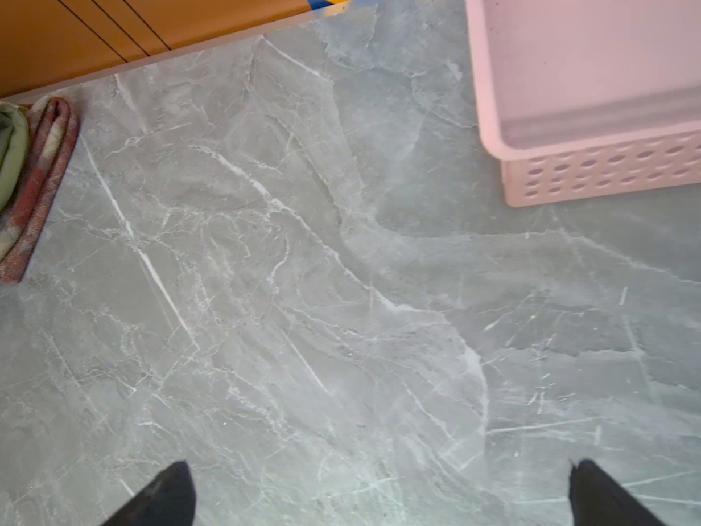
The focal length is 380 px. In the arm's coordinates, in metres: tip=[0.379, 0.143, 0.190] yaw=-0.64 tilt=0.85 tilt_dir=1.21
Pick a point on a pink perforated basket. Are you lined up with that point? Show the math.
Pink perforated basket: pixel (680, 57)
Spot straight below the gripper: (456, 434)
Error right in the picture ≈ 0.182 m
Error up in the picture ≈ 0.241 m
Picture right, in the arm's axes = (cos(yaw), sin(yaw)) = (cos(-0.64), sin(-0.64)) = (0.802, -0.597)
Picture up, in the arm's axes = (-sin(yaw), cos(yaw)) = (0.597, 0.802)
Move = error right × picture right + error up × picture up = 0.182 × (0.802, -0.597) + 0.241 × (0.597, 0.802) = (0.290, 0.085) m
Goal = tip + move = (0.379, 0.143) + (0.290, 0.085) = (0.669, 0.228) m
Length of the move = √(0.290² + 0.085²) = 0.302 m
Lined up (within 0.02 m)? 0.302 ≥ 0.02, so no
